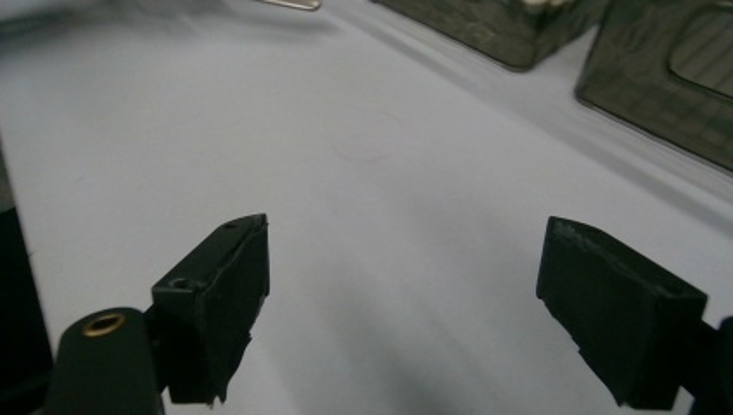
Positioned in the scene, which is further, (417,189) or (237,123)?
(237,123)

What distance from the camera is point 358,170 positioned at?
18.9 cm

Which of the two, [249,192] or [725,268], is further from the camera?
[249,192]

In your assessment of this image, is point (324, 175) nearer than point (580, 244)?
No

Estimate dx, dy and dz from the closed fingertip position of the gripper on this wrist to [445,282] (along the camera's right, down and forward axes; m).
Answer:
(0.022, 0.023, 0.036)

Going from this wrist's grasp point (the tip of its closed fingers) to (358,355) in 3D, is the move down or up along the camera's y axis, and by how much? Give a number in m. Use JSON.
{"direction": "down", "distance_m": 0.047}

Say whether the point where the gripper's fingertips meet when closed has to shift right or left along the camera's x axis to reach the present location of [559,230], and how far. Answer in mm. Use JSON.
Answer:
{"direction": "right", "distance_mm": 37}

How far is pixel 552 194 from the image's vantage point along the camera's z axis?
0.167 m

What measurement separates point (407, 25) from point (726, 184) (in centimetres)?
20.1

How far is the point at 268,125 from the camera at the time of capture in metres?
0.218

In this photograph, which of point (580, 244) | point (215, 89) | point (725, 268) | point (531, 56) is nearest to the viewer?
point (580, 244)

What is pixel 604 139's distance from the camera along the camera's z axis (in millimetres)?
182

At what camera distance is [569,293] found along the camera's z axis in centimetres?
8.6

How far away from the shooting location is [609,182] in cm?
16.7

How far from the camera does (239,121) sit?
223 millimetres

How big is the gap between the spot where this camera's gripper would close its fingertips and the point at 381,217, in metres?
0.058

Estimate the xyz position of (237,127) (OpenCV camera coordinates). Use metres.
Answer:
(-0.075, -0.047, 0.220)

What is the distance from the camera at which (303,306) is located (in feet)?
0.491

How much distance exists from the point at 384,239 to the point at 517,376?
0.071 meters

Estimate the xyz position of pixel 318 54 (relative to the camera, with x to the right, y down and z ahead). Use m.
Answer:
(-0.032, -0.104, 0.255)

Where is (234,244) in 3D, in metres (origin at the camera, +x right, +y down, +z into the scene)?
(-0.027, 0.008, 0.077)

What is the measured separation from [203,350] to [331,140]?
6.04 inches

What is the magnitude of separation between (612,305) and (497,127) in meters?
0.139

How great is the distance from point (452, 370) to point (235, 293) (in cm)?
8.8

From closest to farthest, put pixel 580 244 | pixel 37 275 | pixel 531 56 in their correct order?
pixel 580 244 < pixel 37 275 < pixel 531 56

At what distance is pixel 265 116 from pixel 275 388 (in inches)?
5.93

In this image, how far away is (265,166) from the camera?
0.650 feet
